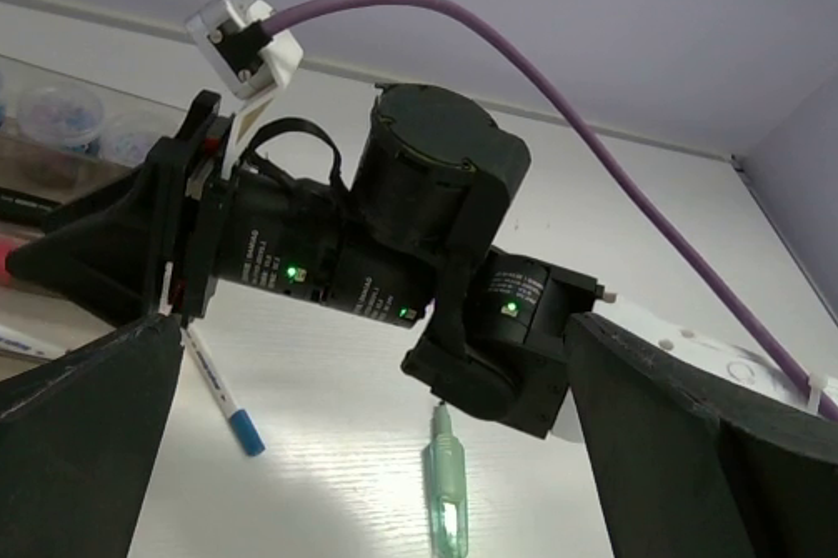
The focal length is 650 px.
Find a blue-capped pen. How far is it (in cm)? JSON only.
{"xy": [220, 388], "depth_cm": 44.2}
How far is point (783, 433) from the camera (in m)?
0.077
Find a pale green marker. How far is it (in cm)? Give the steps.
Location: (445, 503)
Edges: (423, 486), (466, 484)
Span in the image = sqrt((466 - 423)^2 + (486 - 484)^2) = 43 px
Actual span: about 3.3 cm
Depth = focal length * actual span / span in the image = 650 * 3.3 / 43 = 49.9 cm
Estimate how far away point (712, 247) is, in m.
0.806
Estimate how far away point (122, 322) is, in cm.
32.6
